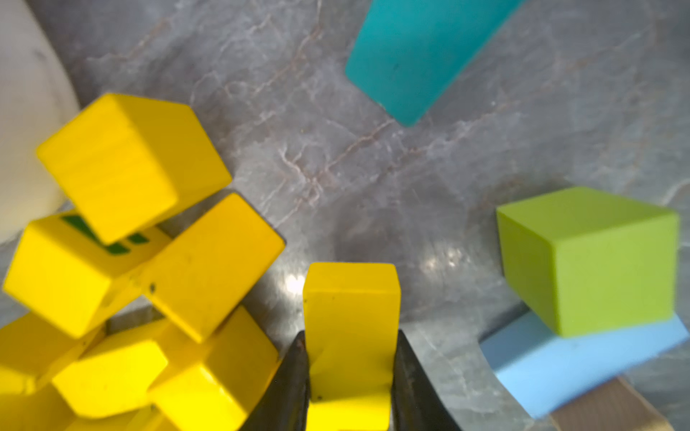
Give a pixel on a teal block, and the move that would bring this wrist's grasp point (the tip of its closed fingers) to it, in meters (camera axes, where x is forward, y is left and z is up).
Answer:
(418, 56), offset (-0.028, -0.019, 0.090)

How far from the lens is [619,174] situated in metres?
0.085

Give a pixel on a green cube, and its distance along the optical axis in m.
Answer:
(589, 261), 0.063 m

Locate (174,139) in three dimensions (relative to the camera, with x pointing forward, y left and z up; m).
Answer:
(0.073, 0.052, 0.020)

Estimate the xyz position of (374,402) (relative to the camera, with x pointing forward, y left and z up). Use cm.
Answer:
(8.4, -1.0, -6.2)

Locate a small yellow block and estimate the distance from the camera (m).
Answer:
(350,298), 0.071 m

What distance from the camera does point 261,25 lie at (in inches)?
3.15

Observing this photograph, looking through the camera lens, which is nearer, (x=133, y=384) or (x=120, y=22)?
(x=120, y=22)

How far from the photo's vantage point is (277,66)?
83 millimetres

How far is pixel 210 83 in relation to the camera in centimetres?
8.6

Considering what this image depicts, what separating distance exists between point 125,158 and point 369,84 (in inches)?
2.85

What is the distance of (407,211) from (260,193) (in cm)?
5.8

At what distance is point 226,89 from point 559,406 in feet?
0.556

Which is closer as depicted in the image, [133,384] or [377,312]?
[377,312]

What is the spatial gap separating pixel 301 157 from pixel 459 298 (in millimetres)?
84

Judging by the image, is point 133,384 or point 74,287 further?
point 133,384

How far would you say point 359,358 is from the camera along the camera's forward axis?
78 mm

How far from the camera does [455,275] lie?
99 millimetres

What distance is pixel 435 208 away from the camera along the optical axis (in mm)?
92

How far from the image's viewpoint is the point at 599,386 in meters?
0.092

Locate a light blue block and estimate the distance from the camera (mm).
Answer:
[567,365], 89 mm
